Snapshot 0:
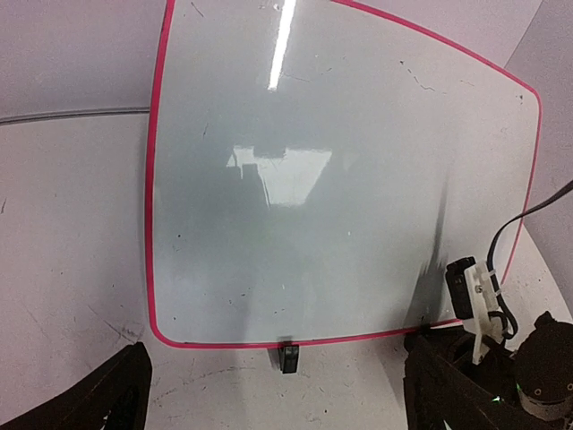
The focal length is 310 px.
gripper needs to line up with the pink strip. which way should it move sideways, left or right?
Left.
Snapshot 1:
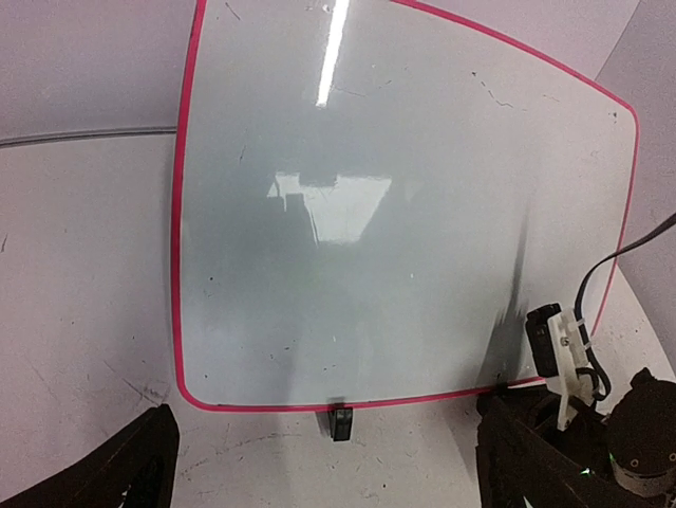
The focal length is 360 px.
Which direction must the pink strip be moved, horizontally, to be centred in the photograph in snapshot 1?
Right.
